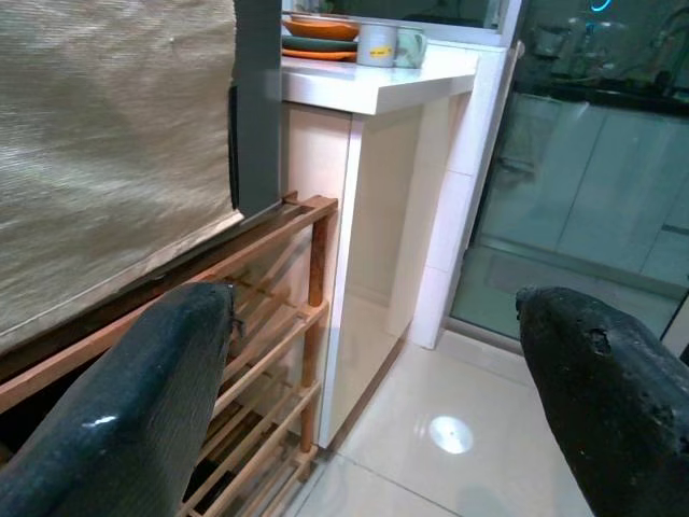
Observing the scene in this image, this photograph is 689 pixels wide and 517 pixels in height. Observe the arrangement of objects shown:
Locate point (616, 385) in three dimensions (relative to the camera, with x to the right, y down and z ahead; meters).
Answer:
(0.042, 0.021, 0.067)

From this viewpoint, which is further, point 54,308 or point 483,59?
point 483,59

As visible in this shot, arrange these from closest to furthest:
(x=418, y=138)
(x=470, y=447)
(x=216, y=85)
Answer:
(x=216, y=85) < (x=418, y=138) < (x=470, y=447)

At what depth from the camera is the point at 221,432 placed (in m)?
0.71

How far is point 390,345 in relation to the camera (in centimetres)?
110.6

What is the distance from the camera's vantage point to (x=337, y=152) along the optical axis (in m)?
0.62

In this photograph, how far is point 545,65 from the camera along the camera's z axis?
1054 millimetres

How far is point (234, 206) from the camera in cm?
46.0

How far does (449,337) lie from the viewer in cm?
137.7

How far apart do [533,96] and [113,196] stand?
3.487 feet

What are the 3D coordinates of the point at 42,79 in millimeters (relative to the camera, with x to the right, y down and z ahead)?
(-183, -104, 259)

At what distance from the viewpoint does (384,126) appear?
654mm

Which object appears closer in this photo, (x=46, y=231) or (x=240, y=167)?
(x=46, y=231)

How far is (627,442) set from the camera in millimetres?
66

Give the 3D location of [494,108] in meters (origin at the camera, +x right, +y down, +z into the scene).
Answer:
(0.351, -0.338, 1.021)

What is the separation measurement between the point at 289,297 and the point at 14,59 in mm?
539

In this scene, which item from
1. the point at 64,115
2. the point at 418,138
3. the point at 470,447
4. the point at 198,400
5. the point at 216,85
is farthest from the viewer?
the point at 470,447

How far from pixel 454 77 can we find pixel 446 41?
0.20m

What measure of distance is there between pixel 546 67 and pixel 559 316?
1.17 m

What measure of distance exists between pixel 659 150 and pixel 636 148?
46mm

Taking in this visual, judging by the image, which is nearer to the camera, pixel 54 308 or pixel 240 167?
pixel 54 308

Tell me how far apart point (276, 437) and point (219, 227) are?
42.5 centimetres

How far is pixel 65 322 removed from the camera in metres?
0.31
